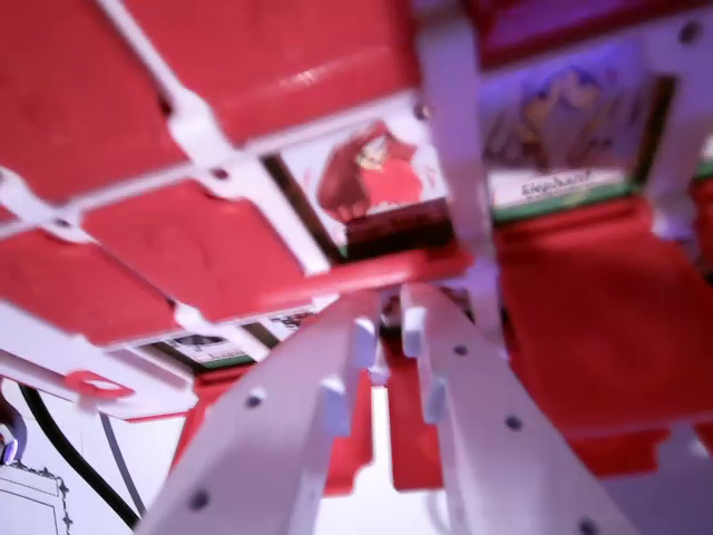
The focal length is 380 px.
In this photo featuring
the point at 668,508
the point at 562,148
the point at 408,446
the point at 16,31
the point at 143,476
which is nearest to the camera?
the point at 16,31

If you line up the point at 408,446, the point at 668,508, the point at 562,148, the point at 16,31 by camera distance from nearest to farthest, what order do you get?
the point at 16,31
the point at 562,148
the point at 408,446
the point at 668,508

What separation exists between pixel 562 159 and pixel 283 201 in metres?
0.046

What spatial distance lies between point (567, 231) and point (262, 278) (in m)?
0.056

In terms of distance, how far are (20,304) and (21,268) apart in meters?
0.015

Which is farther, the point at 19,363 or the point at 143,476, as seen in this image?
the point at 143,476

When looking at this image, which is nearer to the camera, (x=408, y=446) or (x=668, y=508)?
(x=408, y=446)

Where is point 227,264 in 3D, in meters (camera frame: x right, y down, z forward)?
(-0.024, 0.002, 0.071)

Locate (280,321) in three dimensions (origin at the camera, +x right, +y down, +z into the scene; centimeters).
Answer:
(-2.1, 1.9, 10.4)

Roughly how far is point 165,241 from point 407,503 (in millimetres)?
120

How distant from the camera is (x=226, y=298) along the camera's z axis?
0.260 ft

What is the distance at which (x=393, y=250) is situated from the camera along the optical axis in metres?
0.079

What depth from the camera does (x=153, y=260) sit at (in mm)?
69

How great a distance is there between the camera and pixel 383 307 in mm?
99

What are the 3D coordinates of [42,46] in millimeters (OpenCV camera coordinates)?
(-34, -22, 41)

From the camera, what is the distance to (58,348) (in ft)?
0.314

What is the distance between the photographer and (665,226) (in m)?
0.063

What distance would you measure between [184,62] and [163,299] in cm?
5.4

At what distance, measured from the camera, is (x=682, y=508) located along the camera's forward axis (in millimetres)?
113

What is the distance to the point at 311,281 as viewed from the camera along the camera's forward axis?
3.02 inches

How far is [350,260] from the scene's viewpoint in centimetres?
8.2

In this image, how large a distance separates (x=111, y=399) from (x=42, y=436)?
0.074 meters

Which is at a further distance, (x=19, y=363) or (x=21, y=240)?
(x=19, y=363)
